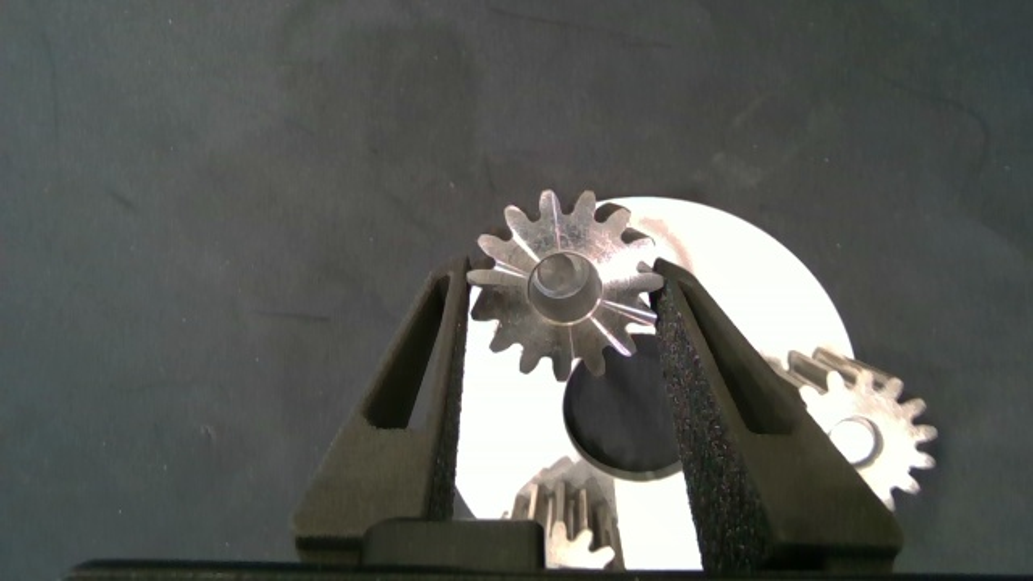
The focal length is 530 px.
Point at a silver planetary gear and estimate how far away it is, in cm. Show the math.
Location: (568, 280)
Opposite edges: (547, 356), (586, 192)
Apparent span = sqrt((586 - 547)^2 + (356 - 192)^2) = 169 px
Physical span: about 3.6 cm
Depth = focal length * physical span / apparent span = 530 * 3.6 / 169 = 11.3 cm
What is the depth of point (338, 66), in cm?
17.9
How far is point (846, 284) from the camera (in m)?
0.171
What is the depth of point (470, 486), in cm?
18.2
